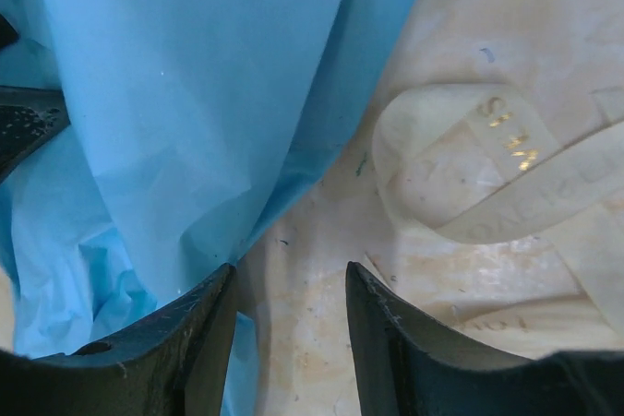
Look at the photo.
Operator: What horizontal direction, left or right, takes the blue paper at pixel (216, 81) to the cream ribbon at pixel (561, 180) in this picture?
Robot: Right
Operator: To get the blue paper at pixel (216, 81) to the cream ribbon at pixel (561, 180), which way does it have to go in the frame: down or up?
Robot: Down
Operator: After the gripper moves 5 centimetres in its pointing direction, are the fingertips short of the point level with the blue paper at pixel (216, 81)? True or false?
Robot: False
